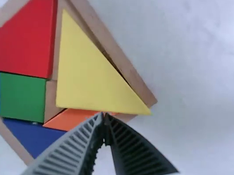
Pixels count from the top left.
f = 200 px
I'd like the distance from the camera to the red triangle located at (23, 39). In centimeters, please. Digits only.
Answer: 14.4
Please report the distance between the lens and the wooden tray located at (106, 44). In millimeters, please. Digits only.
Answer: 145
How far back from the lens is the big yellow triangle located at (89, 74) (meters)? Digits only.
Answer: 0.148
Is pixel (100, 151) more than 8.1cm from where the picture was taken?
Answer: yes
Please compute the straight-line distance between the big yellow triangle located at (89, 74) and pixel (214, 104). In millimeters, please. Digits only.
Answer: 97
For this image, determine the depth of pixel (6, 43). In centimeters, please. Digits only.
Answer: 14.5
